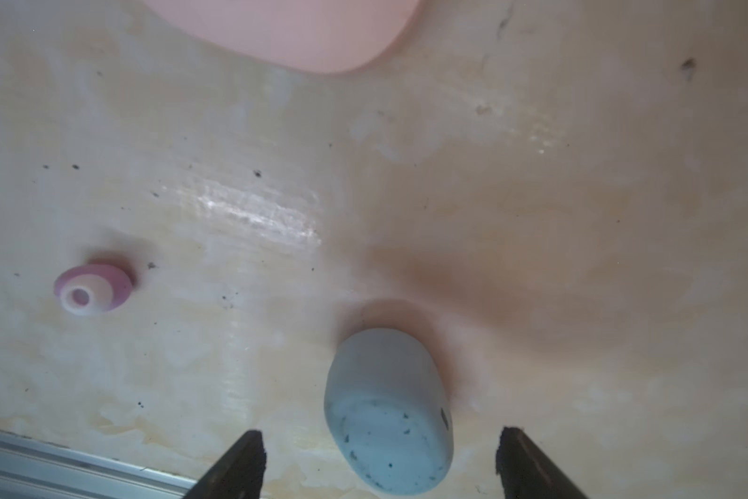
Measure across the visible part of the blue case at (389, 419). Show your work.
Physical size ≈ 5.8 cm
Opposite edges: (359, 331), (416, 494)
Size in the image = √((416 − 359)² + (494 − 331)²) = 173 px
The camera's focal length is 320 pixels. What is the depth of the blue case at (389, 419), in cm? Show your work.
Distance = focal length × physical size / size in the image = 320 × 5.8 / 173 = 10.7 cm
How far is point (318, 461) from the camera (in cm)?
15.7
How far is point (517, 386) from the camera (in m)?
0.13
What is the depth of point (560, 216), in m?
0.10
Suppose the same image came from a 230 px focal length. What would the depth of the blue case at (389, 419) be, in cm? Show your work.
Distance = focal length × physical size / size in the image = 230 × 5.8 / 173 = 7.7 cm
